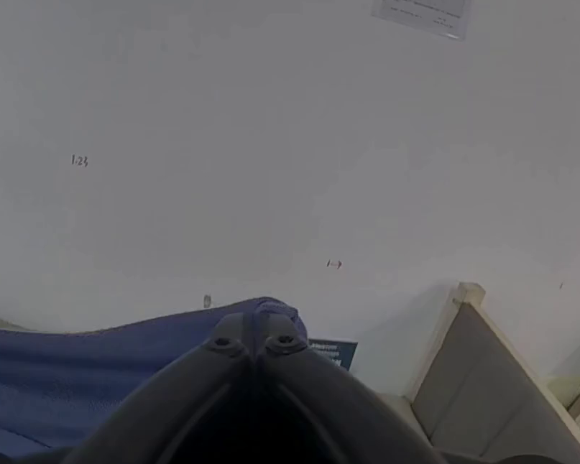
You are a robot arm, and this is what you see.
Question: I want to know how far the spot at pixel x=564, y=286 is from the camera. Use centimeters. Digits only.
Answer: 107.4

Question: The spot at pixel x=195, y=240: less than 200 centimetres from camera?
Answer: yep

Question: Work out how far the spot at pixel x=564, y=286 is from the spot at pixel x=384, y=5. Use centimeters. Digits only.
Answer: 96.9

